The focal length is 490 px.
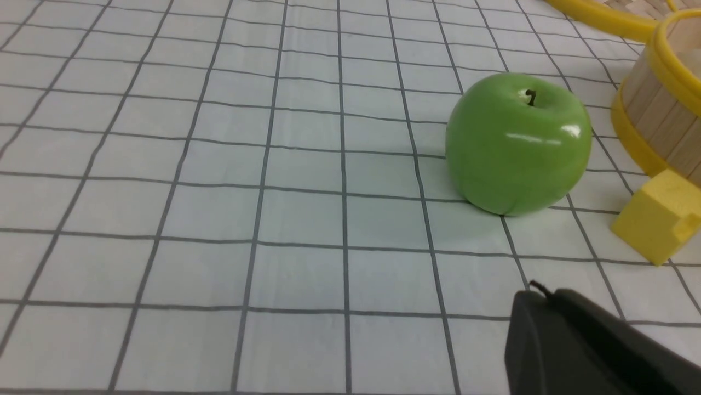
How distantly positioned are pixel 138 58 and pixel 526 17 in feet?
1.212

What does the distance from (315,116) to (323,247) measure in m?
0.115

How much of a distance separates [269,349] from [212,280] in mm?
45

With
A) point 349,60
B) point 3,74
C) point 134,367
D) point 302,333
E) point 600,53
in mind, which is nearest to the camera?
point 134,367

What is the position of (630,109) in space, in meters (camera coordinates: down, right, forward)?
(-0.069, 0.204, 0.366)

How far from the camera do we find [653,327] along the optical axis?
0.837 feet

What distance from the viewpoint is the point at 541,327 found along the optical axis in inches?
3.83

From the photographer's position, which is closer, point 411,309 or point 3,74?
point 411,309

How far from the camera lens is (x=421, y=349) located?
0.748 feet

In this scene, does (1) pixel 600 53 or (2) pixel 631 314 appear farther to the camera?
(1) pixel 600 53

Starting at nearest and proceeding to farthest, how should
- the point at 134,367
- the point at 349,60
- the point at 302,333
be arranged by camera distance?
1. the point at 134,367
2. the point at 302,333
3. the point at 349,60

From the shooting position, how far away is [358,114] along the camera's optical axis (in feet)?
1.142

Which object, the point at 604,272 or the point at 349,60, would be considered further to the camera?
the point at 349,60

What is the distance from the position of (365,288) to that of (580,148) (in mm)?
132

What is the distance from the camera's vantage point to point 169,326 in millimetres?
218

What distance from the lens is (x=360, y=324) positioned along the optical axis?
23.2 centimetres

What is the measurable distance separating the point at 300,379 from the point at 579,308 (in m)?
0.137

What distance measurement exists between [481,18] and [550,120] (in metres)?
0.273

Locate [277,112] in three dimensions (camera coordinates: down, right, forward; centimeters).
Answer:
(-6.2, -5.1, 33.6)

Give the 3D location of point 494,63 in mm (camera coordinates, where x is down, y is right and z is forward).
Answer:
(-121, 122, 427)

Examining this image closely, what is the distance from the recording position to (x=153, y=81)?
340mm

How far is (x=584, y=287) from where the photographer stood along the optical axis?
10.51 inches

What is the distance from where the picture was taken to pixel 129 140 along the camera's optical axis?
0.296 metres
